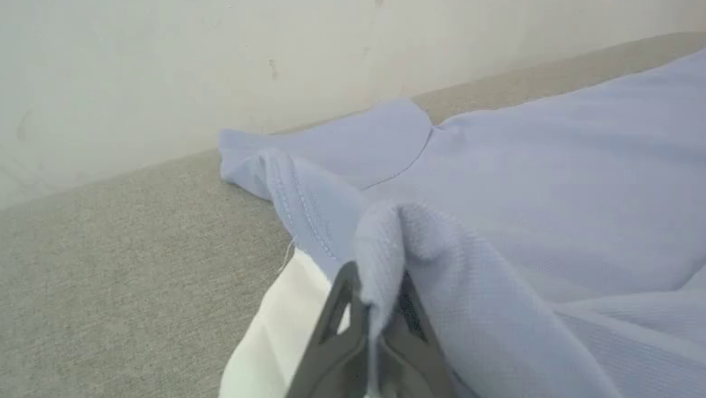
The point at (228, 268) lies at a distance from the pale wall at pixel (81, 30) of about 273 mm.
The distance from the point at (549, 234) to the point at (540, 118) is 123 mm.
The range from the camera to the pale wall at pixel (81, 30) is 378 mm.
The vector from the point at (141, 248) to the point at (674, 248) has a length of 280 mm.
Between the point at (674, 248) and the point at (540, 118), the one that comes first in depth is the point at (674, 248).
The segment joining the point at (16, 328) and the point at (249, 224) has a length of 118 mm.
